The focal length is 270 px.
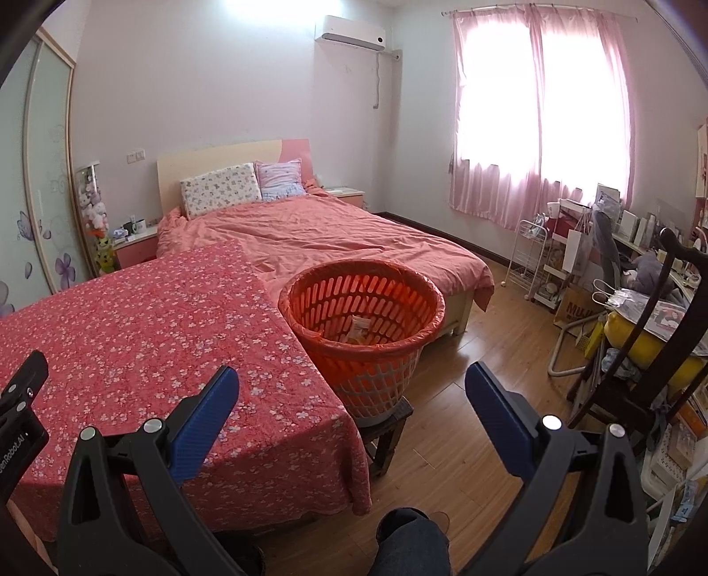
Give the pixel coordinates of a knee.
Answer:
(411, 545)

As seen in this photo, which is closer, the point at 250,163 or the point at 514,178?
the point at 514,178

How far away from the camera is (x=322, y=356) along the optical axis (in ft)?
1.106

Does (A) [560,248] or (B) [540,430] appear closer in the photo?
(B) [540,430]

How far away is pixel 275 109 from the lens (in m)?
2.027

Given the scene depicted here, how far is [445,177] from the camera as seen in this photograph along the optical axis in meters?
2.441

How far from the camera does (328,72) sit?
82.48 inches

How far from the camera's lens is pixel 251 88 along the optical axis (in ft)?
5.921

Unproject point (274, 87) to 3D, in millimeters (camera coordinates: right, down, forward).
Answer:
(-721, -1830, 1910)

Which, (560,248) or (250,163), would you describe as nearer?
(560,248)

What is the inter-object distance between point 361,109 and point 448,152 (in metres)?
1.056

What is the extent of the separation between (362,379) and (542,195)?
208.6 centimetres

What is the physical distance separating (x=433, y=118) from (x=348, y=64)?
1075 millimetres

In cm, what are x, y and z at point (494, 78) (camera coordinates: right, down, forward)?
(119.3, -177.2, 155.1)

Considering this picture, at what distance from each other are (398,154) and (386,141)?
0.238 m

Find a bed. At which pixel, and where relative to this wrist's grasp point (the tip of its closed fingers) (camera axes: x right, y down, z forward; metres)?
(336, 234), offset (-0.093, -0.325, 1.301)

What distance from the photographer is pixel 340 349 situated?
0.326 meters

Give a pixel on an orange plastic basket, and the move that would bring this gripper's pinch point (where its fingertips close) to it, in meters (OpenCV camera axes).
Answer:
[363, 305], offset (0.020, -0.002, 0.449)

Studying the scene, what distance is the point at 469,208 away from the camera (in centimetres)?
227.3

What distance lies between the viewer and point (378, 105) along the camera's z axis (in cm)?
256.7
